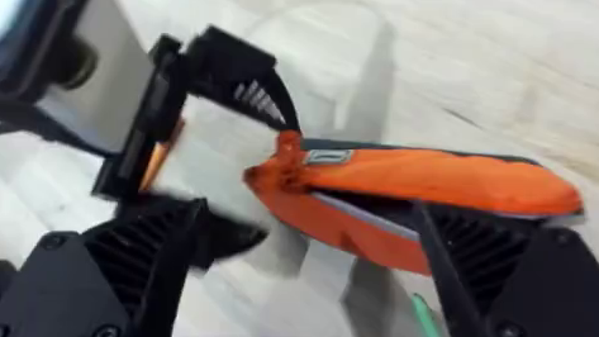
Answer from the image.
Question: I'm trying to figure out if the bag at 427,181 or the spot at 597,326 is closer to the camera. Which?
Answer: spot at 597,326

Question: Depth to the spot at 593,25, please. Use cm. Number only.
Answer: 35.0

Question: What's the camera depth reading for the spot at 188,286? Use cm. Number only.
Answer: 44.1

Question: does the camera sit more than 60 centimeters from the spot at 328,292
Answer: no

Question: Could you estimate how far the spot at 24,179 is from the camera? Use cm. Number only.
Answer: 56.0

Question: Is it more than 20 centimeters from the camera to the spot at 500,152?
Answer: yes

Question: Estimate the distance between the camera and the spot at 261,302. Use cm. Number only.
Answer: 40.8

